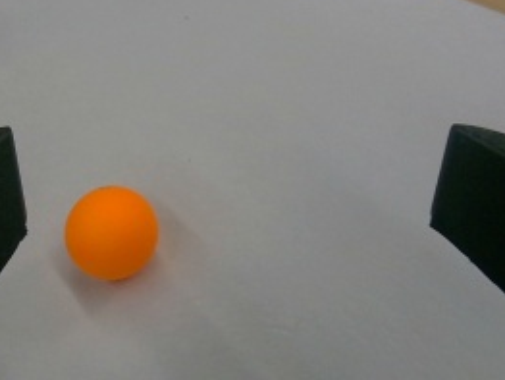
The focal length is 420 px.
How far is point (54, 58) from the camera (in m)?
0.30
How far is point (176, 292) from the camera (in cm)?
18.4
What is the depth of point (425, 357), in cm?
16.6
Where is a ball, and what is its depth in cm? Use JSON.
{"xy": [112, 232], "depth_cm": 16.9}
